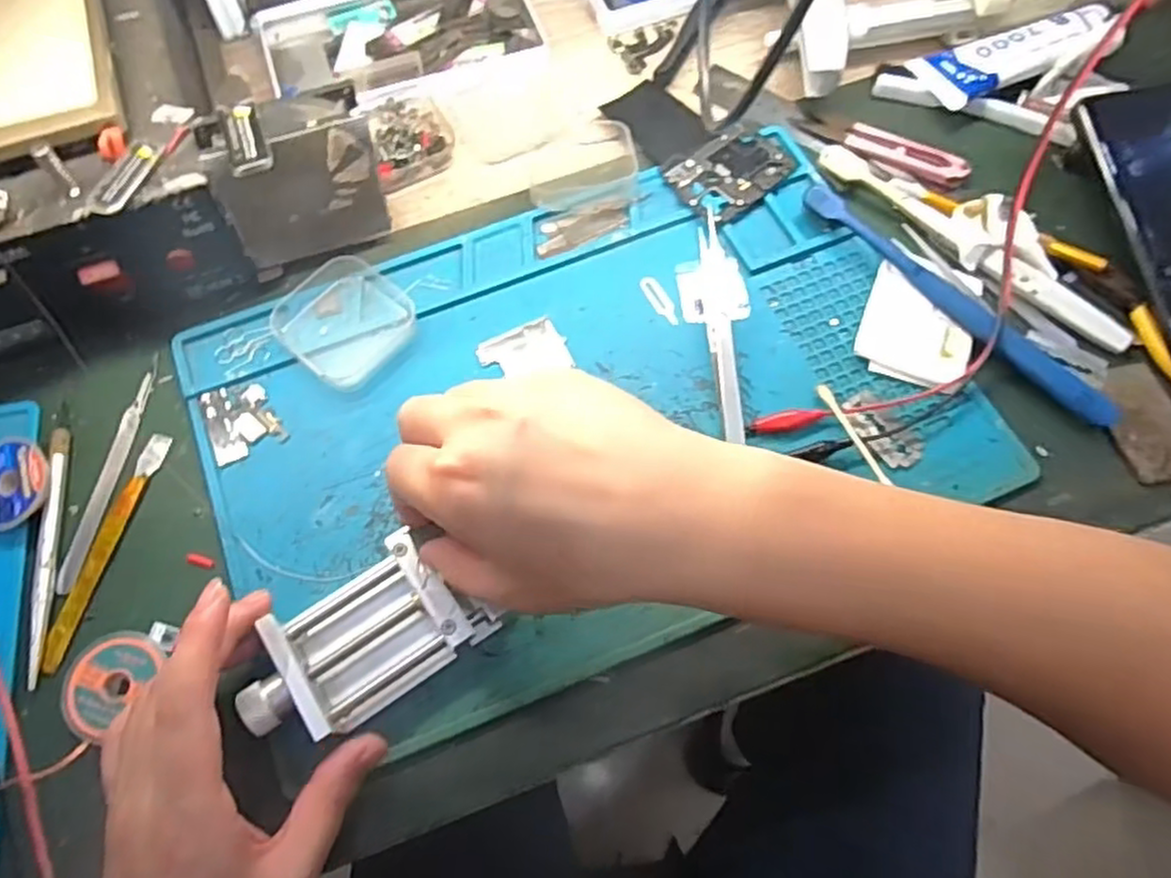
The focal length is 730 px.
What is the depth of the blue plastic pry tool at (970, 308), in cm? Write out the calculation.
Opposite edges: (806, 193), (1116, 425)
Physical size across the view ≈ 20.4 cm
Apparent size = √((1116 − 806)² + (425 − 193)²) = 387 px
Depth = focal length × physical size ÷ apparent size = 730 × 20.4 ÷ 387 = 38.5 cm
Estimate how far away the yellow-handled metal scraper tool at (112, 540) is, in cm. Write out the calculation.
Opposite edges: (161, 435), (41, 674)
Physical size across the view ≈ 13.2 cm
Apparent size = √((161 − 41)² + (674 − 435)²) = 267 px
Depth = focal length × physical size ÷ apparent size = 730 × 13.2 ÷ 267 = 36.1 cm
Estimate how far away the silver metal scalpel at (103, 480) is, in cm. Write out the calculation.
Opposite edges: (154, 366), (60, 597)
Physical size across the view ≈ 12.8 cm
Apparent size = √((154 − 60)² + (597 − 366)²) = 249 px
Depth = focal length × physical size ÷ apparent size = 730 × 12.8 ÷ 249 = 37.5 cm
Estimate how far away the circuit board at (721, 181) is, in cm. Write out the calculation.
Opposite edges: (681, 202), (779, 141)
Physical size across the view ≈ 6.8 cm
Apparent size = √((779 − 681)² + (202 − 141)²) = 115 px
Depth = focal length × physical size ÷ apparent size = 730 × 6.8 ÷ 115 = 43.2 cm
